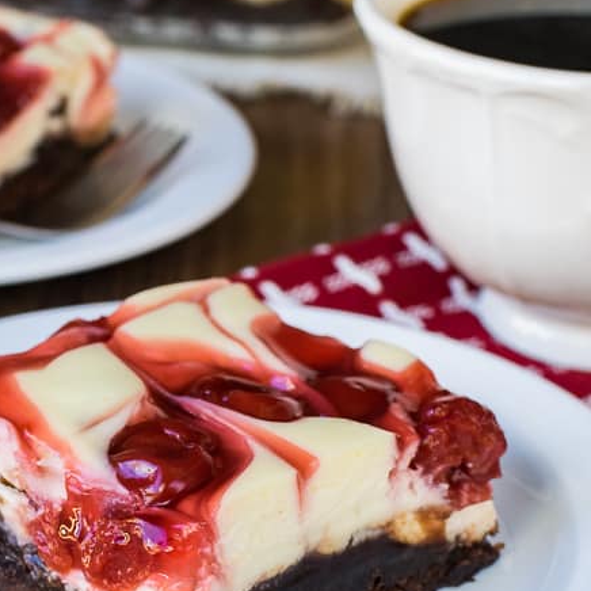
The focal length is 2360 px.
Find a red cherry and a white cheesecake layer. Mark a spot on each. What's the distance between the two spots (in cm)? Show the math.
Red cherry: pixel (247, 397), depth ≈ 38.1 cm
White cheesecake layer: pixel (237, 511), depth ≈ 35.9 cm
Gap in the image plane ≈ 1.6 cm
Depth gap = 38.1 − 35.9 = 2.2 cm
Straight-line distance = √(gap in the image plane² + depth gap²) = √(1.6² + 2.2²) = 2.7 cm
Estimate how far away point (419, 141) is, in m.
0.465
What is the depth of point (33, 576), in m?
0.382
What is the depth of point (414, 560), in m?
0.388
